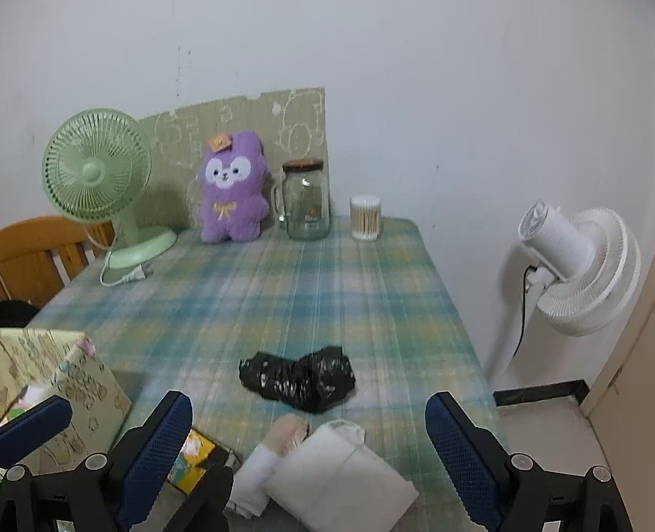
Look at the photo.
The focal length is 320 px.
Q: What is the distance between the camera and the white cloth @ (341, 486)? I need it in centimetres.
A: 17.0cm
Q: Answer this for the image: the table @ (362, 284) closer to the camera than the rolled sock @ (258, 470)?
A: No
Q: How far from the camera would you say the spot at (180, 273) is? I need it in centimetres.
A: 49.4cm
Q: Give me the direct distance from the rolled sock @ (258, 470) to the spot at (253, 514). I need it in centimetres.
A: 3.4cm
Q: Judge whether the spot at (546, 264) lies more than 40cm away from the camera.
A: Yes
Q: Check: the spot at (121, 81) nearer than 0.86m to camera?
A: Yes
